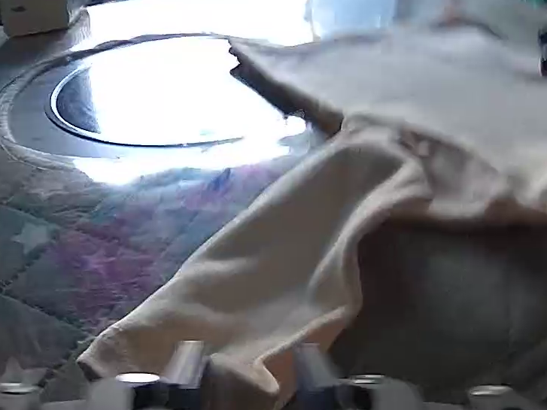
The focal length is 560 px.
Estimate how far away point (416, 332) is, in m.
0.21
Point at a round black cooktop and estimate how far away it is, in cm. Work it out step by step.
Pixel: (154, 92)
Opposite edges: (48, 105), (244, 85)
Size in pixels = √((244 - 48)² + (105 - 85)²) = 197 px
Physical size ≈ 16.0 cm
Depth = focal length · physical size / size in pixels = 560 · 16.0 / 197 = 45.5 cm
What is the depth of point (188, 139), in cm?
36.4
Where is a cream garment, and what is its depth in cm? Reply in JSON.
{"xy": [451, 164], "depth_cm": 29.6}
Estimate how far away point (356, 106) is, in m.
0.37
